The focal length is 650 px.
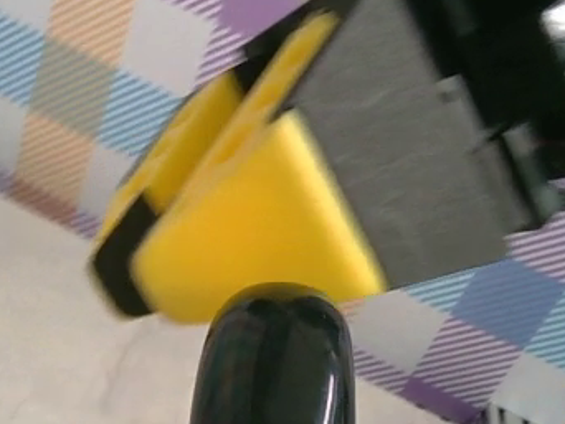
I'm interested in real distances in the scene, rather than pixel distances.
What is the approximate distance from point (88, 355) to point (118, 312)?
0.432 meters

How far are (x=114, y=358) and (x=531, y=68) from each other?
0.480 m

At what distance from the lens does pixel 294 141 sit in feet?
0.342

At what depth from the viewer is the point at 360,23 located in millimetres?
114

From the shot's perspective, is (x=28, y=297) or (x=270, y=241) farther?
(x=28, y=297)

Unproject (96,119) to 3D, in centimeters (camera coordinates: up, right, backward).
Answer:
(10.3, -20.9, -73.2)

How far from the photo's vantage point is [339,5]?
0.124 metres

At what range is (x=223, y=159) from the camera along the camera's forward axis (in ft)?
0.385

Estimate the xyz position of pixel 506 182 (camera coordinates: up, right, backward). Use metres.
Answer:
(0.006, 0.047, -0.139)

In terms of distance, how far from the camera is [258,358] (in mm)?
74

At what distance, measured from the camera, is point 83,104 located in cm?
73.0

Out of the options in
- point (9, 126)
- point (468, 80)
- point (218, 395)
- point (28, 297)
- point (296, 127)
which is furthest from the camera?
point (9, 126)

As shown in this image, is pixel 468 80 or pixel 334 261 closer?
pixel 334 261

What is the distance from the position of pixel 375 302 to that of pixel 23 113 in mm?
458

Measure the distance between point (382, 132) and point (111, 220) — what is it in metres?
0.064

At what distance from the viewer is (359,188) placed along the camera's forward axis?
0.111 m

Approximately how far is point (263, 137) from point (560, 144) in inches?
2.91

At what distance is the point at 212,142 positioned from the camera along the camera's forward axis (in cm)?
15.4

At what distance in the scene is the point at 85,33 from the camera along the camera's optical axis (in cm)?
70.4

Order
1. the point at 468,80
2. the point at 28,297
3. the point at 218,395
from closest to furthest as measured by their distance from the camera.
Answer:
the point at 218,395
the point at 468,80
the point at 28,297

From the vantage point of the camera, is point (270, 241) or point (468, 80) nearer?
point (270, 241)

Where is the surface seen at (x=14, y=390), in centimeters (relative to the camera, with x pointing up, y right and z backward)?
(-13.3, -20.1, -47.0)

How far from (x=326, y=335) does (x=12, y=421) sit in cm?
43.9
